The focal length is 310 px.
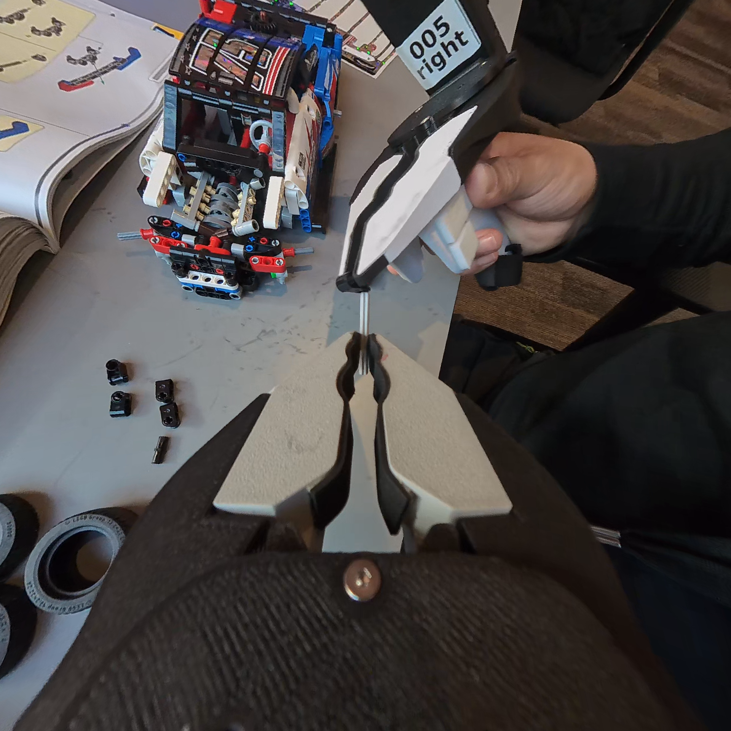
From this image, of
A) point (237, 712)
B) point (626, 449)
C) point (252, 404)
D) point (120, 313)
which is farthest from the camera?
point (120, 313)

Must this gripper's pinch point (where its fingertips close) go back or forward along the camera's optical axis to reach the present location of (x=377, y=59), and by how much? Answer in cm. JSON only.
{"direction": "forward", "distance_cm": 19.2}

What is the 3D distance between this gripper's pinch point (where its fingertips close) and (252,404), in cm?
7.4

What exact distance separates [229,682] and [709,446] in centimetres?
22.5

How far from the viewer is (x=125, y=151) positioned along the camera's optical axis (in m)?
0.25

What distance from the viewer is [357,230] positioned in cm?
14.4

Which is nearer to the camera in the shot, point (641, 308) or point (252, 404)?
point (252, 404)

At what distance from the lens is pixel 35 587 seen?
0.459ft

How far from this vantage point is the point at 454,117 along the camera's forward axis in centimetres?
15.7

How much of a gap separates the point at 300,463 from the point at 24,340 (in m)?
0.23

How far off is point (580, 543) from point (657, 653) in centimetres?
16.3

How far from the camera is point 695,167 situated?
0.22 meters

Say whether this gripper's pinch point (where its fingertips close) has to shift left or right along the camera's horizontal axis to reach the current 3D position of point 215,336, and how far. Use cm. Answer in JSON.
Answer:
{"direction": "left", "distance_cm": 10.5}

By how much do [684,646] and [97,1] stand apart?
641 millimetres

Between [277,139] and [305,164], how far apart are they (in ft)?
0.08

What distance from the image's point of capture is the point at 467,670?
1.61 inches

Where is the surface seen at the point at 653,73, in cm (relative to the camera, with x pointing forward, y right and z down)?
(186.9, 175.5, -178.1)

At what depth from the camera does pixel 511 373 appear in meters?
0.32

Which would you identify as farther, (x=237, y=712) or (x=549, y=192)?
(x=549, y=192)

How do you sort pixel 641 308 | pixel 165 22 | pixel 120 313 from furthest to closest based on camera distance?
pixel 641 308
pixel 165 22
pixel 120 313

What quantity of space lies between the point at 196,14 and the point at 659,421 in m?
0.54

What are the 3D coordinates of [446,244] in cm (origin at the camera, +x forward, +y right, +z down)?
(15.3, 4.0, -6.0)

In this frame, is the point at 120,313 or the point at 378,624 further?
the point at 120,313

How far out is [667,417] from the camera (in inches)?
6.97

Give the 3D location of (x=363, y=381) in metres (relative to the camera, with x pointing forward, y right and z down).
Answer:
(0.223, -0.002, 0.011)

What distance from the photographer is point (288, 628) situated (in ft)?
0.15

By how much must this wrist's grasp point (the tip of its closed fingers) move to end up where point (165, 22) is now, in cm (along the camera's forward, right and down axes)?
(15.3, -19.9, -32.6)
